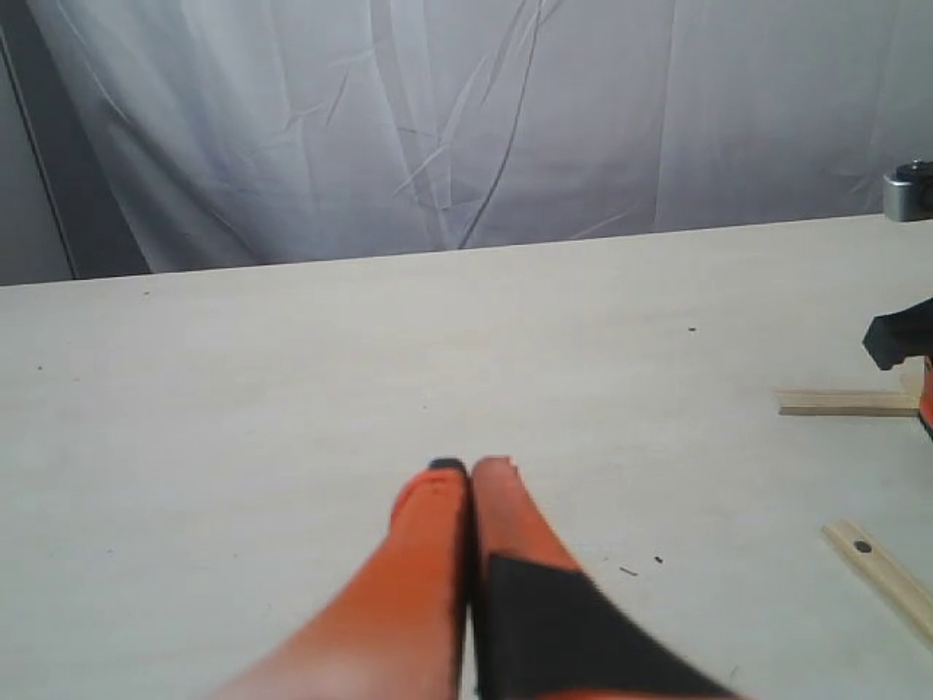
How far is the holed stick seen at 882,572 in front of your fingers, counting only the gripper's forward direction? The holed stick seen at 882,572 is 17.7 cm ahead.
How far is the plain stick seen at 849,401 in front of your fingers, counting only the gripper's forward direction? The plain stick seen at 849,401 is 30.9 cm ahead.
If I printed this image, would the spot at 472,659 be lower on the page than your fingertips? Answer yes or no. Yes.
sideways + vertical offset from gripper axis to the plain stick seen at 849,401 Move the gripper 24.2 cm to the right and 13.8 cm down.
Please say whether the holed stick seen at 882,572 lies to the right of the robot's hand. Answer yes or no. Yes
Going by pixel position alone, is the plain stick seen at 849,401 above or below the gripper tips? The plain stick seen at 849,401 appears above the gripper tips in the photo.
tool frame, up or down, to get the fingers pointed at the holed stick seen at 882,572 You'd move down.
